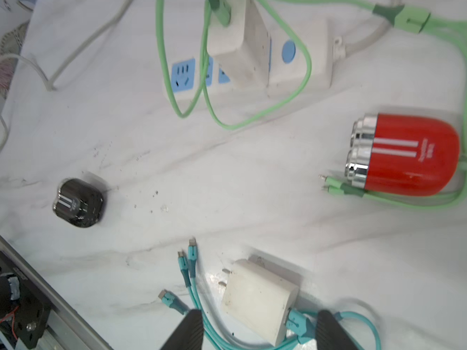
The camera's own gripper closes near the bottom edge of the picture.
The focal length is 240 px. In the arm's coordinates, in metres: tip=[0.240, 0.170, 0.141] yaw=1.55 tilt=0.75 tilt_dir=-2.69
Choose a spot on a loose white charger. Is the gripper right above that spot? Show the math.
Loose white charger: at (258, 300)
Spot straight below the gripper: (317, 280)
Gap right in the image ~ -0.047 m
Gap up in the image ~ -0.016 m
Image right, in the arm's axes = (cos(yaw), sin(yaw)) = (cos(1.55), sin(1.55)) = (0.021, 1.000)
Image up, in the arm's axes = (-sin(yaw), cos(yaw)) = (-1.000, 0.021)
Move = gap right * image right + gap up * image up = -0.047 * (0.021, 1.000) + (-0.016) * (-1.000, 0.021) = (0.015, -0.047) m
Target = tip + move = (0.240, 0.170) + (0.015, -0.047) = (0.255, 0.123) m
Length of the move = sqrt(0.015**2 + (-0.047)**2) = 0.049 m
Lined up (within 0.02 m)? 0.049 >= 0.02, so no
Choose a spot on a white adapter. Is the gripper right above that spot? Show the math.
White adapter: at (239, 38)
Spot straight below the gripper: (317, 280)
Gap right in the image ~ -0.033 m
Gap up in the image ~ 0.166 m
Image right, in the arm's axes = (cos(yaw), sin(yaw)) = (cos(1.55), sin(1.55)) = (0.021, 1.000)
Image up, in the arm's axes = (-sin(yaw), cos(yaw)) = (-1.000, 0.021)
Move = gap right * image right + gap up * image up = -0.033 * (0.021, 1.000) + 0.166 * (-1.000, 0.021) = (-0.167, -0.030) m
Target = tip + move = (0.240, 0.170) + (-0.167, -0.030) = (0.073, 0.140) m
Length of the move = sqrt((-0.167)**2 + (-0.030)**2) = 0.170 m
Lined up (within 0.02 m)? 0.170 >= 0.02, so no
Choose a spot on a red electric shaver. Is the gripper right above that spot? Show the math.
Red electric shaver: at (405, 155)
Spot straight below the gripper: (317, 280)
Gap right in the image ~ 0.072 m
Gap up in the image ~ 0.090 m
Image right, in the arm's axes = (cos(yaw), sin(yaw)) = (cos(1.55), sin(1.55)) = (0.021, 1.000)
Image up, in the arm's axes = (-sin(yaw), cos(yaw)) = (-1.000, 0.021)
Move = gap right * image right + gap up * image up = 0.072 * (0.021, 1.000) + 0.090 * (-1.000, 0.021) = (-0.088, 0.074) m
Target = tip + move = (0.240, 0.170) + (-0.088, 0.074) = (0.152, 0.244) m
Length of the move = sqrt((-0.088)**2 + 0.074**2) = 0.115 m
Lined up (within 0.02 m)? 0.115 >= 0.02, so no
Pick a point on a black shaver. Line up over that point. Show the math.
Black shaver: at (79, 208)
Spot straight below the gripper: (317, 280)
Gap right in the image ~ -0.314 m
Gap up in the image ~ 0.070 m
Image right, in the arm's axes = (cos(yaw), sin(yaw)) = (cos(1.55), sin(1.55)) = (0.021, 1.000)
Image up, in the arm's axes = (-sin(yaw), cos(yaw)) = (-1.000, 0.021)
Move = gap right * image right + gap up * image up = -0.314 * (0.021, 1.000) + 0.070 * (-1.000, 0.021) = (-0.077, -0.313) m
Target = tip + move = (0.240, 0.170) + (-0.077, -0.313) = (0.163, -0.143) m
Length of the move = sqrt((-0.077)**2 + (-0.313)**2) = 0.322 m
Lined up to begin with (within 0.02 m)? 0.322 >= 0.02, so no
